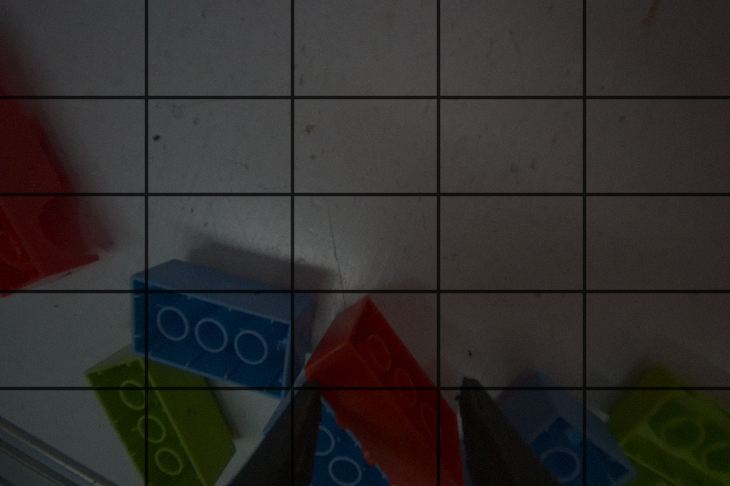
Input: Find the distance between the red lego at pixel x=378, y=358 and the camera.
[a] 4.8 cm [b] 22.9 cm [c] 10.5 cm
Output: c
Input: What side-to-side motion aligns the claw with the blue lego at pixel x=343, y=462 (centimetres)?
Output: Left by 1.6 cm
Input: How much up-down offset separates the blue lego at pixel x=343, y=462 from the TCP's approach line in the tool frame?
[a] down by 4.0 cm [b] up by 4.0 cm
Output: a
